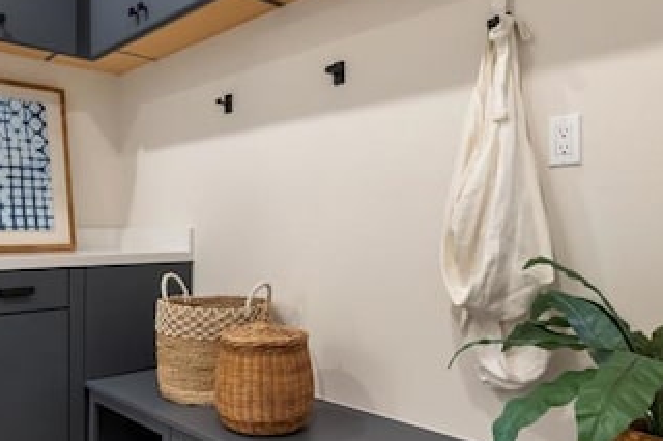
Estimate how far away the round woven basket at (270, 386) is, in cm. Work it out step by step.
Edge pixels: (263, 322), (263, 436)
Physical size ≈ 31.5 cm
Apparent size = 436 - 322 = 114 px
Focal length ≈ 590 px
Distance = focal length × physical size / apparent size = 590 × 31.5 / 114 = 163.0 cm
